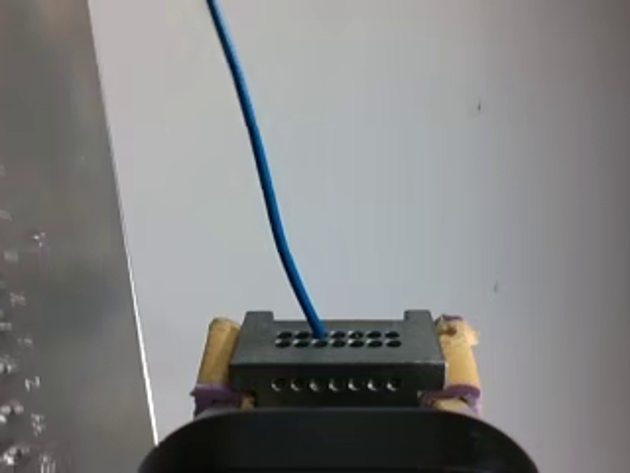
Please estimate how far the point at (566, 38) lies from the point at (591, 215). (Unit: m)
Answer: 0.42
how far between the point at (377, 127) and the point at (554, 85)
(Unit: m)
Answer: 0.51
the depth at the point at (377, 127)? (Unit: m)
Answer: 1.14
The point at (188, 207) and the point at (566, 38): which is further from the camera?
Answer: point at (566, 38)
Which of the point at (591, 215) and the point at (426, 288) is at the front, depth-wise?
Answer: point at (426, 288)
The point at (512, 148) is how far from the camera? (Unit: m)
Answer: 1.31
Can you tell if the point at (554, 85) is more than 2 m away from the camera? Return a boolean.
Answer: false
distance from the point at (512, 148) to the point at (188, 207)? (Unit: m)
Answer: 0.77
